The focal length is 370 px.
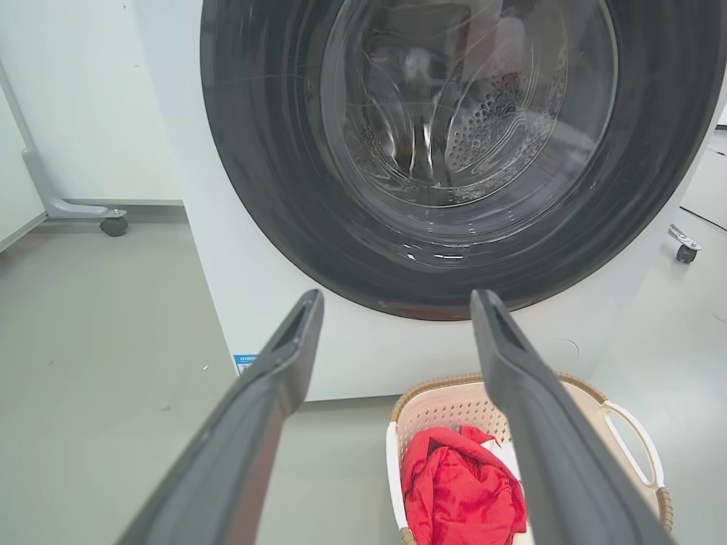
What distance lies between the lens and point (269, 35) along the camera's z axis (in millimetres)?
319

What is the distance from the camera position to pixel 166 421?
0.625m

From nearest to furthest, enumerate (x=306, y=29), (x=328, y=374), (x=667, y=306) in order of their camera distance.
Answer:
1. (x=306, y=29)
2. (x=328, y=374)
3. (x=667, y=306)

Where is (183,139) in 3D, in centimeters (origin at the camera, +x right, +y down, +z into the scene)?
(-18.0, -13.4, 39.0)

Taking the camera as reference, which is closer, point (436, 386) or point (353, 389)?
point (436, 386)

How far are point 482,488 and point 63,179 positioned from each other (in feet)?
4.498

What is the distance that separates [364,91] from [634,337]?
2.711ft

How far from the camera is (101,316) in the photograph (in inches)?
33.55

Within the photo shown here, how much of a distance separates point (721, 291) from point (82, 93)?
6.067 feet

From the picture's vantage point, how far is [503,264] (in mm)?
445

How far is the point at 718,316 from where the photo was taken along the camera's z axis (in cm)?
87.0

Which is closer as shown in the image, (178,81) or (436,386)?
(178,81)

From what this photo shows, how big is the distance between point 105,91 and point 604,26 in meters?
1.134

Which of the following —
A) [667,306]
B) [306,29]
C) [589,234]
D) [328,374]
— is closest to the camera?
[306,29]

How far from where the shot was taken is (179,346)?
776mm

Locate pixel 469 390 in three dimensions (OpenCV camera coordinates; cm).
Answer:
(14.8, 16.4, 49.2)

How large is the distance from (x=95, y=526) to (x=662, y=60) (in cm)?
85.5

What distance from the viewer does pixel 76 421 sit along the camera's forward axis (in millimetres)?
627

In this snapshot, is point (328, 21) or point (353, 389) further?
point (353, 389)

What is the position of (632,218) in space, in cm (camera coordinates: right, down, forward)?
(31.9, -6.5, 40.8)

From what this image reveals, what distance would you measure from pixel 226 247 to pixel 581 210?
1.389 ft

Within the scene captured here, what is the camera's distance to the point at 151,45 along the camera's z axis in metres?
0.345

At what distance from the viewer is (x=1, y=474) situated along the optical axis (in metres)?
0.545
